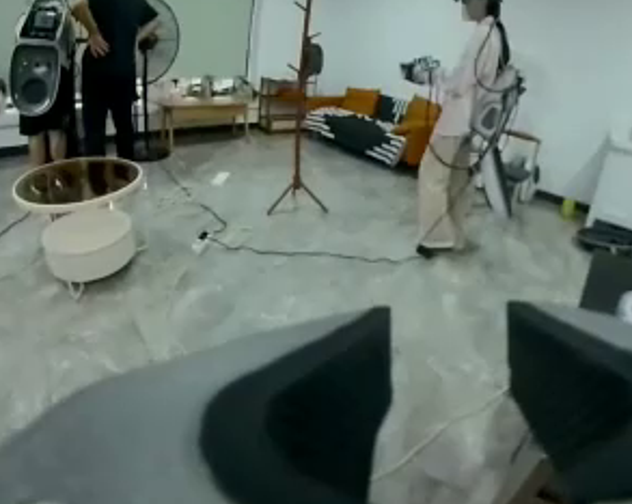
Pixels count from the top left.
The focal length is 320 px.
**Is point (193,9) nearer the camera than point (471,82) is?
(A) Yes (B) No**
(B) No

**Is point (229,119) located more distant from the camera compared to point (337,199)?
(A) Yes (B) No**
(A) Yes

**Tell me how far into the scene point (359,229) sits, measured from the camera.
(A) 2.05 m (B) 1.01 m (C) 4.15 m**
(A) 2.05 m

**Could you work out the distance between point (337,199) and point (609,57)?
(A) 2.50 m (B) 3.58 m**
(A) 2.50 m

